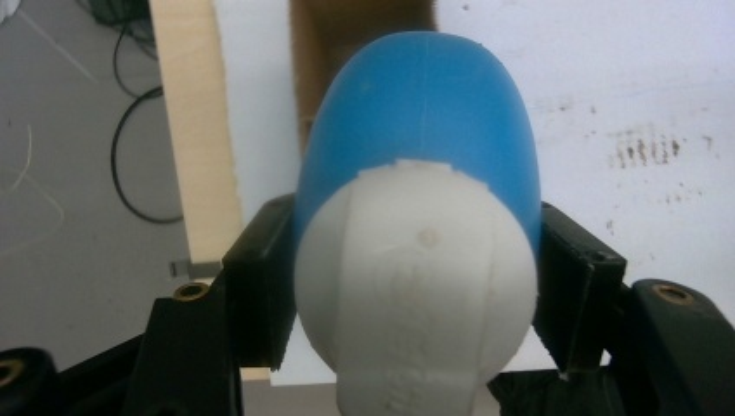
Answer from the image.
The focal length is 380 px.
<question>Is the surface at 671,181 nearer to the camera than the blue bottle at 416,137, or the other way round?</question>
<answer>The blue bottle at 416,137</answer>
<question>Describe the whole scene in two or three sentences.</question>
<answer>A black two-fingered gripper holds a blue bottle with a white top, seen from close up. Behind it is a white surface with dark smudges, an open brown box and a strip of light wood along the edge. To the left, a black cable lies on a grey floor.</answer>
<question>I'd like to know which is nearer the camera: the white cap at 416,293 or the surface at 585,184.</question>
<answer>The white cap at 416,293</answer>
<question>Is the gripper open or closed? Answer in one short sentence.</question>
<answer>It is closed around an object, with its fingers held apart by it.</answer>
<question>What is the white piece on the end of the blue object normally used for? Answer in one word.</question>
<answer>Dispensing</answer>
